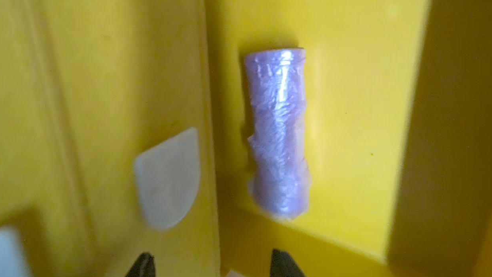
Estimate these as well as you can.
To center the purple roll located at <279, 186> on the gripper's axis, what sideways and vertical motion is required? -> Right: 0.044 m and down: 0.025 m.
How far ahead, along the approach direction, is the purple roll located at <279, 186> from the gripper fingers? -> 0.068 m.
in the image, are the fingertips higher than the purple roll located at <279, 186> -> No.
